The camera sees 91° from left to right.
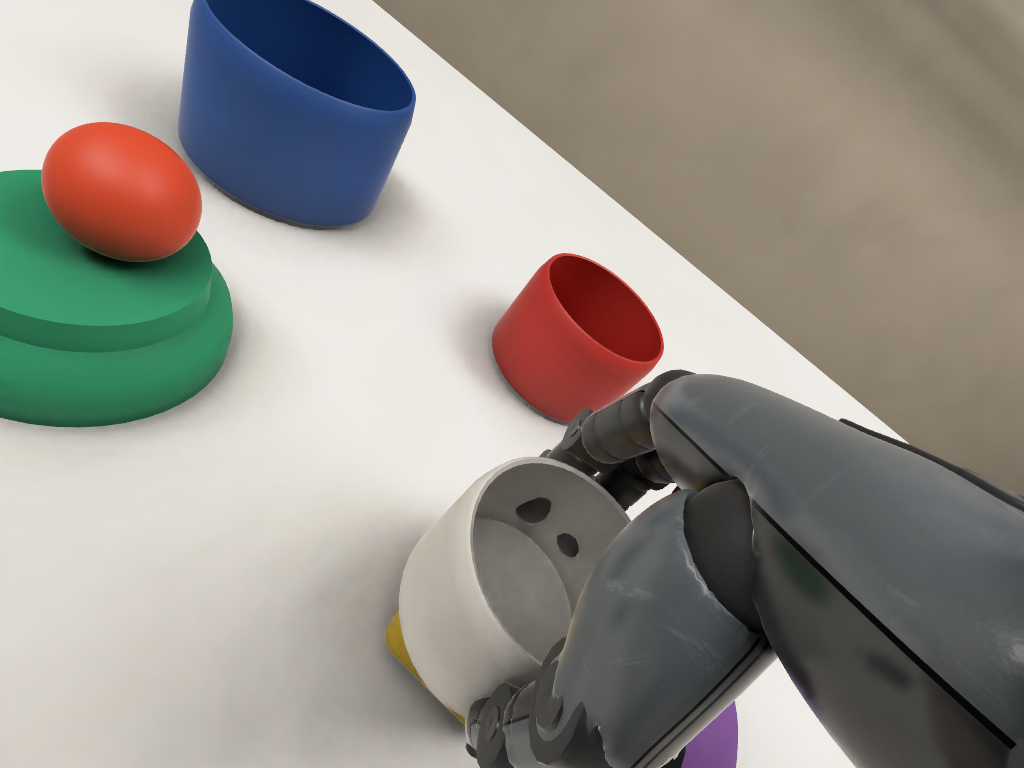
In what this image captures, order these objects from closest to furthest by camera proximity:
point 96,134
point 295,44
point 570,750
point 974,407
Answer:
point 570,750
point 96,134
point 295,44
point 974,407

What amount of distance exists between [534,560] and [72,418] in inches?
6.86

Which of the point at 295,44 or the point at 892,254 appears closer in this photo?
the point at 295,44

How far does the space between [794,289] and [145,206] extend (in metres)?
1.811

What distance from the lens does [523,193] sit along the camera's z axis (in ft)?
1.673

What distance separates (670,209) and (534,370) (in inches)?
59.40

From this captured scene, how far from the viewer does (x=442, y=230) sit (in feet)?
1.265

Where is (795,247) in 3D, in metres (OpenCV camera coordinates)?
(0.883, -0.425, 1.556)

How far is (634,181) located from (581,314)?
55.40 inches

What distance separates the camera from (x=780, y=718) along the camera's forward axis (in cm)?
27.3

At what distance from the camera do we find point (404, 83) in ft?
1.047

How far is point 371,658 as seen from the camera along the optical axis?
0.604 ft

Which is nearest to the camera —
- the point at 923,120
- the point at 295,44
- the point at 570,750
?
the point at 570,750

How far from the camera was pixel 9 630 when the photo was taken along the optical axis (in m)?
0.140

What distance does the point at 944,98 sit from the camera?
4.133 feet

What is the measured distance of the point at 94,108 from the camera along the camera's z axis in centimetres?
27.1

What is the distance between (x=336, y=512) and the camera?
0.210 metres

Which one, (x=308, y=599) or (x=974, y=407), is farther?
(x=974, y=407)

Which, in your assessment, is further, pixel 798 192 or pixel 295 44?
pixel 798 192

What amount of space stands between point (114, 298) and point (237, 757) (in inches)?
5.96

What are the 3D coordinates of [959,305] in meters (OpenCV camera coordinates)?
(1.345, -0.236, 1.501)

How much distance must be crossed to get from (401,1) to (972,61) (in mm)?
1536

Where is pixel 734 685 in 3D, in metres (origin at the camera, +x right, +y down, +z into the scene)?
(0.035, 0.048, 0.079)
